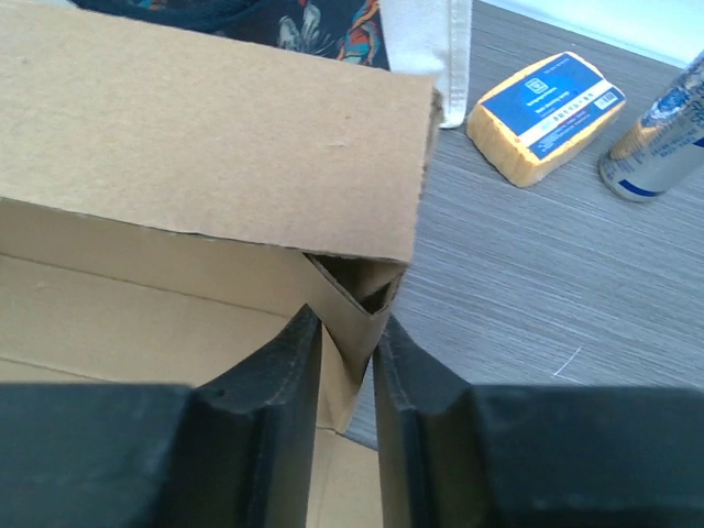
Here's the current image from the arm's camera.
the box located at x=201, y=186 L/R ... left
